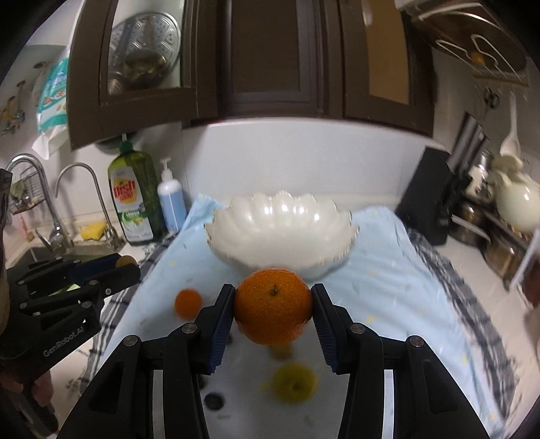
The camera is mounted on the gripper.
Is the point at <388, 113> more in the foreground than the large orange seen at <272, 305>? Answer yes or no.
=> No.
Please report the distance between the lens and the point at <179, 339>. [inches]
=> Around 2.5 inches.
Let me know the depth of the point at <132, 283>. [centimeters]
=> Around 14.0 centimeters.
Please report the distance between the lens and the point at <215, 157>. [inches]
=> Around 18.3 inches.
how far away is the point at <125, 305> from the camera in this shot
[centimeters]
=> Around 27.7 centimeters.
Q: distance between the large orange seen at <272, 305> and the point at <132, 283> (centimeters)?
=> Around 12.4 centimeters.
